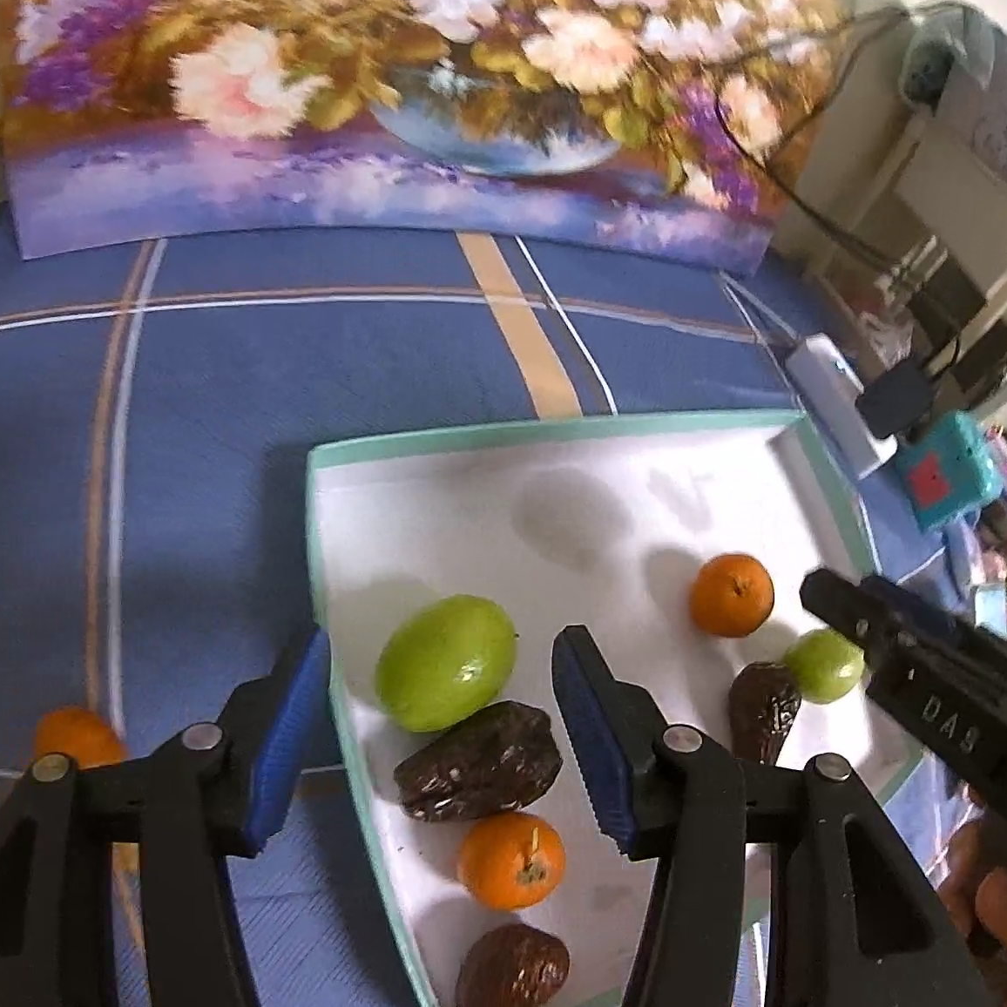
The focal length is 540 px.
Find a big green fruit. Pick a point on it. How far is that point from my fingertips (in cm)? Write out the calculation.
Where the fingertips would meet: pixel (433, 631), depth ~ 13.1 cm
Big green fruit: pixel (443, 671), depth ~ 15.8 cm
Ahead = object depth - fingertip depth = 15.8 - 13.1 = 2.7 cm
Right of the fingertips ~ 0.3 cm
Down from the fingertips ~ 2.0 cm
Distance = sqrt(ahead**2 + right**2 + down**2) = sqrt(2.7**2 + 0.3**2 + 2.0**2) = 3.4 cm
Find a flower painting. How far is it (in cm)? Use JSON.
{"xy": [409, 79], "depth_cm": 23.9}
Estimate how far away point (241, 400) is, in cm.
22.6
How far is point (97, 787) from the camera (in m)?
0.063
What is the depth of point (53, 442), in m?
0.195
